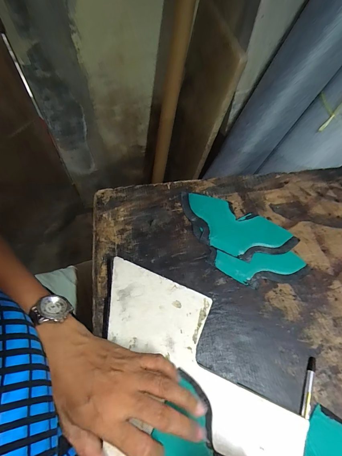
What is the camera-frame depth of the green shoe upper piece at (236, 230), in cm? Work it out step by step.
Edge pixels: (182, 194), (288, 241)
Physical size across the line of sight ≈ 18.4 cm
Apparent size = sqrt((288 - 182)^2 + (241 - 194)^2) = 116 px
Focal length ≈ 250 px
Distance from the camera = focal length * physical size / apparent size = 250 * 18.4 / 116 = 39.7 cm
